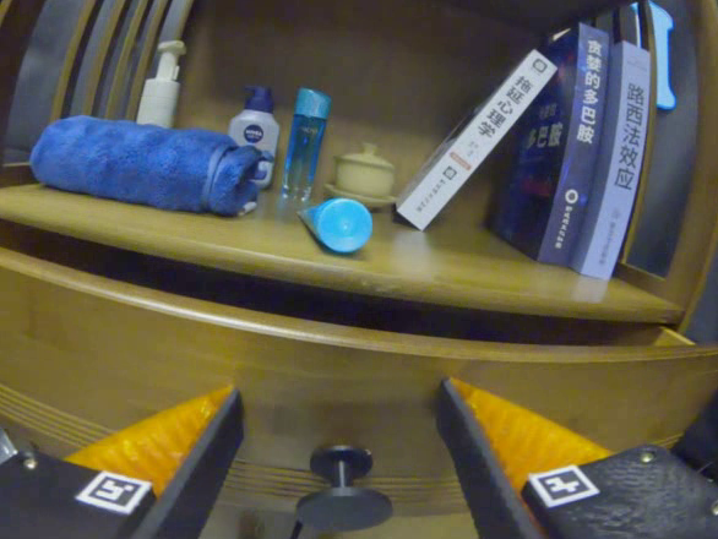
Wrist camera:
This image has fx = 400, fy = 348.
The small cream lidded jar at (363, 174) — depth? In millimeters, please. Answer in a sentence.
The distance between the lens and the small cream lidded jar at (363, 174) is 421 mm.
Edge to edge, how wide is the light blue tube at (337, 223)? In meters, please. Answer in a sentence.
Edge to edge, the light blue tube at (337, 223) spans 0.03 m.
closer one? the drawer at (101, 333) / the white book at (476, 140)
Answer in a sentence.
In the comparison between the drawer at (101, 333) and the white book at (476, 140), the closer to the camera is the drawer.
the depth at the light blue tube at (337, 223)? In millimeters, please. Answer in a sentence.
The depth of the light blue tube at (337, 223) is 214 mm.
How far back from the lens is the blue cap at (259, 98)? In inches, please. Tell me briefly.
The depth of the blue cap at (259, 98) is 17 in.
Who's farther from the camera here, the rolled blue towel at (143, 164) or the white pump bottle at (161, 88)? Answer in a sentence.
Of the rolled blue towel at (143, 164) and the white pump bottle at (161, 88), the more distant from the viewpoint is the white pump bottle.
